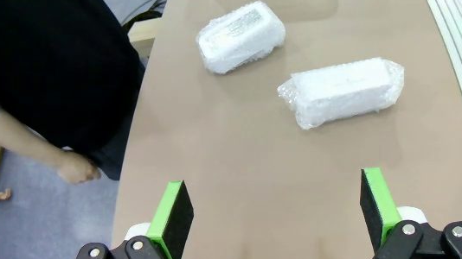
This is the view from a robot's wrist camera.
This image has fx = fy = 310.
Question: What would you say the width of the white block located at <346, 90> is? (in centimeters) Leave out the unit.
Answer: 8

